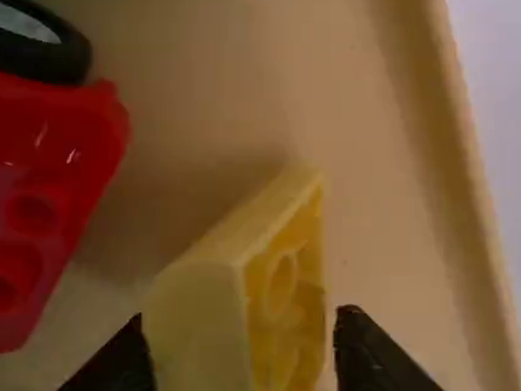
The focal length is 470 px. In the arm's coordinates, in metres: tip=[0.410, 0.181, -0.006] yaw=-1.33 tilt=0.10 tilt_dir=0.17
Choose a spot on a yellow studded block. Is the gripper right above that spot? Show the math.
Yellow studded block: pixel (233, 312)
Where the gripper would land: (248, 334)
Offset right in the picture ≈ -0.002 m
Offset up in the picture ≈ 0.023 m
Picture right, in the arm's axes = (cos(yaw), sin(yaw)) = (cos(-1.33), sin(-1.33)) = (0.238, -0.971)
Picture up, in the arm's axes = (-sin(yaw), cos(yaw)) = (0.971, 0.238)
Move = offset right × picture right + offset up × picture up = -0.002 × (0.238, -0.971) + 0.023 × (0.971, 0.238) = (0.022, 0.007) m
Target = tip + move = (0.410, 0.181) + (0.022, 0.007) = (0.432, 0.188) m
Distance to move = √(0.022² + 0.007²) = 0.023 m
Lined up (within 0.02 m)? 0.023 ≥ 0.02, so no
